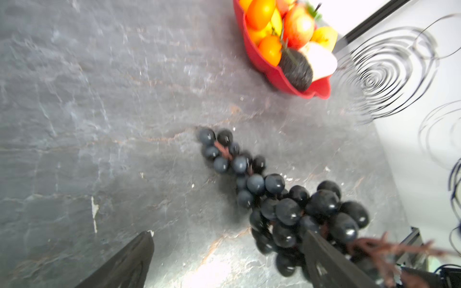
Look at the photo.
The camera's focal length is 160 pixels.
- How far should the fingers shift up or down, in the wrist frame, to be in line with the smaller orange @ x=269, y=47?
- 103mm up.
- The yellow fruit @ x=257, y=35 — how far ahead of the fingertips along the approach axis?
- 215mm.
- Looking at this frame, how far are the fingertips from the red flower-shaped fruit bowl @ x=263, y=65?
- 228mm.
- How far forward, along the gripper's axis, is the smaller orange @ x=269, y=47 from the tips of the jaws?
- 202mm.
- To line the hand up with the red apple @ x=300, y=23, how far left or right, and how far up or down?
- 115mm to the right, then 136mm up.
